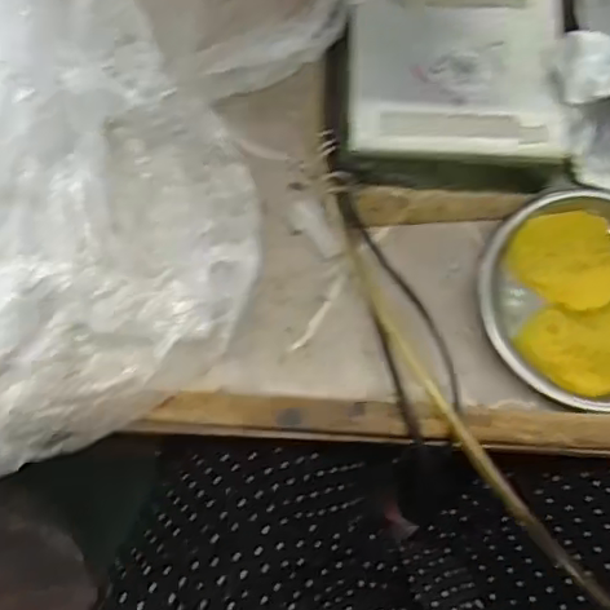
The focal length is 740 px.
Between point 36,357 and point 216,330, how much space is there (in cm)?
9.4

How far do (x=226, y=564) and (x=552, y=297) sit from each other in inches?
10.23

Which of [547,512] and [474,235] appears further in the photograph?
[547,512]

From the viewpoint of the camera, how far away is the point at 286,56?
469mm

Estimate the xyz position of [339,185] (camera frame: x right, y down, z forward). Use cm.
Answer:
(2.0, -7.2, 44.3)

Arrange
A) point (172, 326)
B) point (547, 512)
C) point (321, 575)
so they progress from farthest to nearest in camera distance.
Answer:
point (547, 512) → point (321, 575) → point (172, 326)

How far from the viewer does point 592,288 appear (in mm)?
442

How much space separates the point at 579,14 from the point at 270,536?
0.380 m

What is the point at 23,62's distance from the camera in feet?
1.270

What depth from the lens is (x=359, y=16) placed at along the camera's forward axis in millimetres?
433

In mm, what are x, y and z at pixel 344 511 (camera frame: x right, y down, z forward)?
(28, 145, 517)

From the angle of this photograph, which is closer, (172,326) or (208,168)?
(172,326)

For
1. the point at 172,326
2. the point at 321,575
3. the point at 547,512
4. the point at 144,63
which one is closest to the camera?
the point at 172,326

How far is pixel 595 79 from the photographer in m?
0.421

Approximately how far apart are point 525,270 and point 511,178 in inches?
2.23

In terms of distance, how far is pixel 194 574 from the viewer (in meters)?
0.457

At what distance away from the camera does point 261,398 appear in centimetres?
40.1

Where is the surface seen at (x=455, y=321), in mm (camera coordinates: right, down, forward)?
(89, 10, 435)

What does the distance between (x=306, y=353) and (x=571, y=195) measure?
0.186 m

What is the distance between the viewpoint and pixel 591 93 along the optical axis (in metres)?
0.422

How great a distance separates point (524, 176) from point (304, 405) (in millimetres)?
189

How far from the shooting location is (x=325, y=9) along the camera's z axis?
1.520 feet
